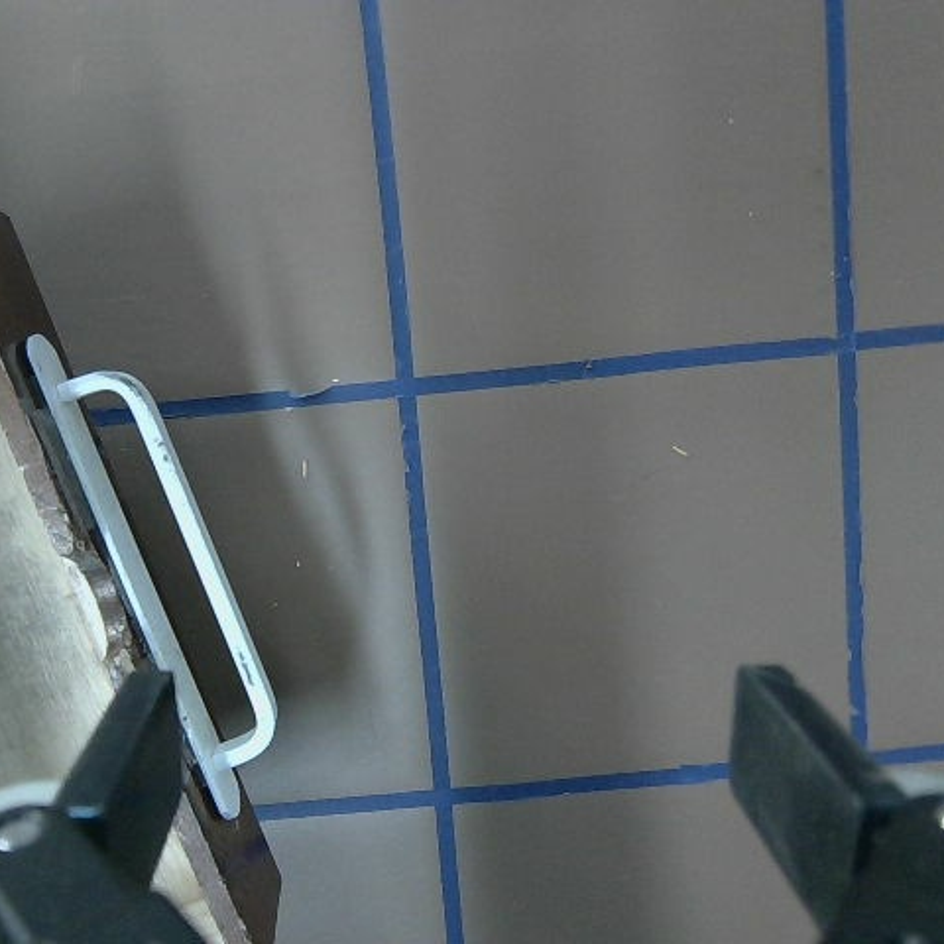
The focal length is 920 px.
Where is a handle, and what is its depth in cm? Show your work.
Location: (217, 756)
Edge pixels: (90, 375), (246, 759)
Apparent size = √((246 − 90)² + (759 − 375)²) = 414 px
Physical size ≈ 16.0 cm
Depth = focal length × physical size ÷ apparent size = 920 × 16.0 ÷ 414 = 35.6 cm
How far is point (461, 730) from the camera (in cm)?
52.0
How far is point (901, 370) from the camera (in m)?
0.492
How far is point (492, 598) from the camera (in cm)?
51.0
